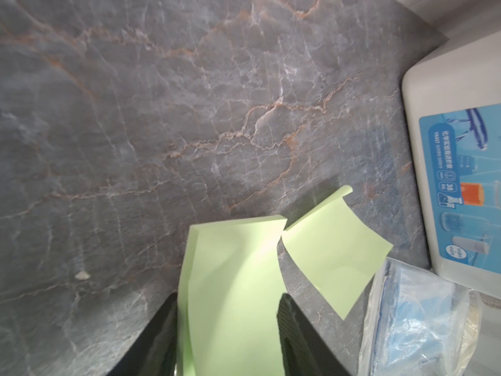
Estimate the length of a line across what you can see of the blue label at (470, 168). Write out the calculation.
Actual size: about 17.3 cm
Edges: (470, 108), (470, 265)
Size in pixels = 265 - 108 = 157 px
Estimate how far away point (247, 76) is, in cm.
12.7
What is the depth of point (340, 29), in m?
0.173
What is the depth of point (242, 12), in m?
0.124
